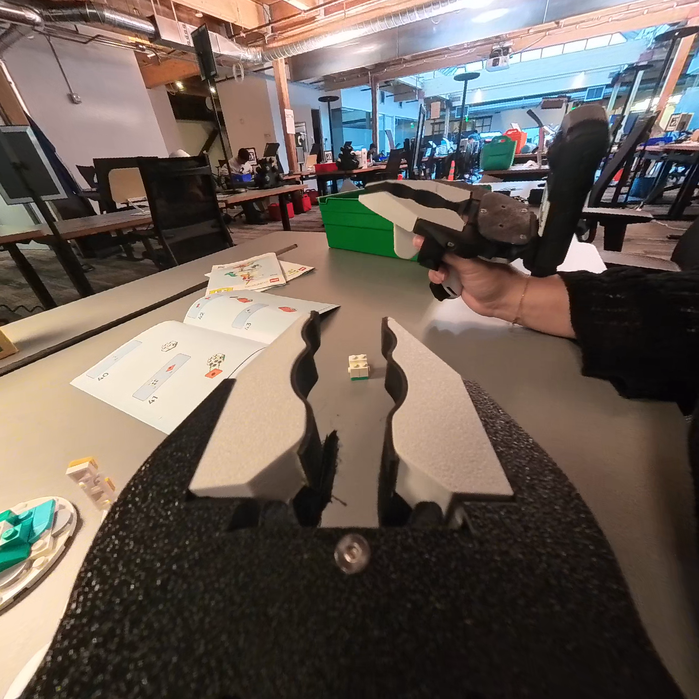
### how much farther is the surface at [523, 393] compared to the surface at [674, 676]
13 centimetres

### What's the distance to the surface at [430, 30] from the camera position?
477 centimetres

### Give me the direct distance from the surface at [430, 30] to the surface at [328, 244].
654 centimetres

### Distance between the surface at [523, 393] and the surface at [674, 676] please
16 centimetres

### What depth would a depth sensor at the camera report for the surface at [292, 229]?
476 centimetres

